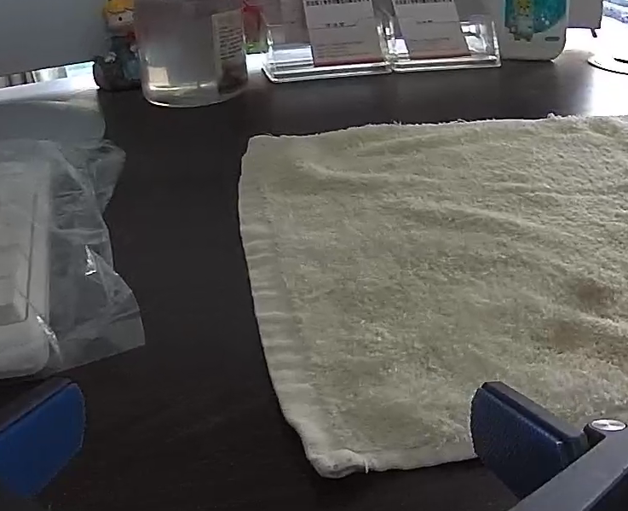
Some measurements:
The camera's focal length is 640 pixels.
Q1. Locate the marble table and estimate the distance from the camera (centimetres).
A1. I can't tell, because I don't see any marble table.

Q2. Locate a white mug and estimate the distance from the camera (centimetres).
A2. I can't find the white mug in this picture.

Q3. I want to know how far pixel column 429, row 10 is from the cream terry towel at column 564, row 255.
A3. 35.3 cm

